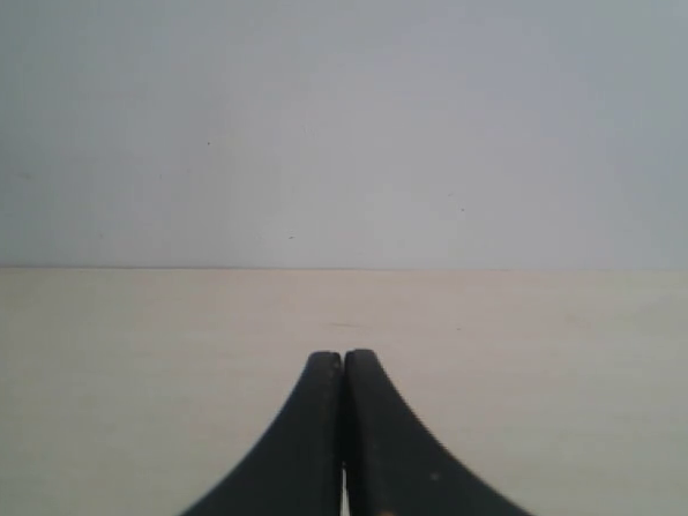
* **depth reading for the surface at (x=86, y=324) (mm):** 568
* **depth to the surface at (x=401, y=83) (mm):** 618
* **3D distance between the surface at (x=162, y=94) and the surface at (x=86, y=324) (mm):** 263
* **the surface at (x=562, y=55) depth estimate (mm):** 606
